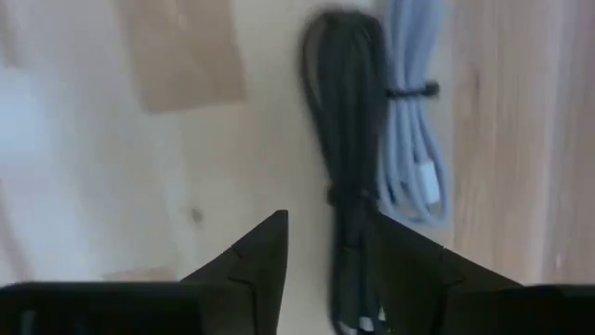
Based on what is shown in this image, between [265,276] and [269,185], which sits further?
[269,185]

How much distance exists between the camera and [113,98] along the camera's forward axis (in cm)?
13.1

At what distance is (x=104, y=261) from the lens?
0.495 feet

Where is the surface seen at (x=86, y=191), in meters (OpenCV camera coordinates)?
(-0.100, 0.011, 0.142)

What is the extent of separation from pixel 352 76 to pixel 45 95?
0.437ft

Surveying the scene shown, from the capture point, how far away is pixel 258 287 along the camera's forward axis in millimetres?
62

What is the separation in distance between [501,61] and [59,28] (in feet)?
0.61

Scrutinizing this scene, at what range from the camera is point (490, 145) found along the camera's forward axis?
13.5cm

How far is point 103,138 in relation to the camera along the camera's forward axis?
5.34 inches

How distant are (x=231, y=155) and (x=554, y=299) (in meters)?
0.12

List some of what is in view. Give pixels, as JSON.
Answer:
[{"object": "tied pale silvery cable", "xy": [414, 121]}]

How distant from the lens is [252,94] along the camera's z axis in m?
0.13

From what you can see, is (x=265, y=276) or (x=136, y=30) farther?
(x=136, y=30)

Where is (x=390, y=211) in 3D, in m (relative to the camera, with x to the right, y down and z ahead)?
(0.041, 0.019, 0.134)

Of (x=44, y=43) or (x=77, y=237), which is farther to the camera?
(x=77, y=237)

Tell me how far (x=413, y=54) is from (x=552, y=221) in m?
0.11

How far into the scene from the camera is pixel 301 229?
146mm

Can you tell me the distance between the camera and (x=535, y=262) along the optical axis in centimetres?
14.9
